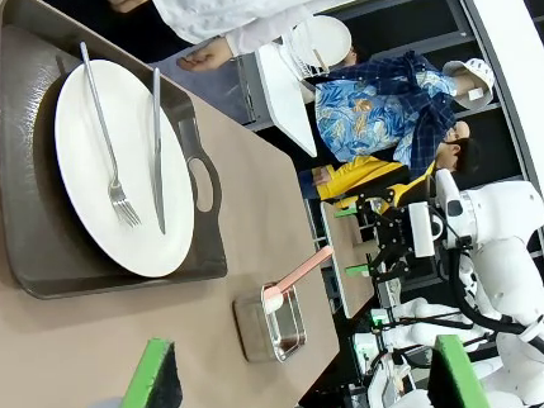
Can you tell how far the spot at (362,286) is from the camera in feet? around 8ft
How much farther away does the spot at (504,10) sit than the spot at (212,264) in feet? around 11ft
So how far is the spot at (504,10) from the spot at (518,93) in feet? around 3ft
For this image, determine the depth of the spot at (368,95). Answer in feet. around 7ft
Range to the spot at (518,93) in feet? around 13ft
Does the spot at (542,180) lie farther from the camera than the spot at (122,179)? Yes or no? yes
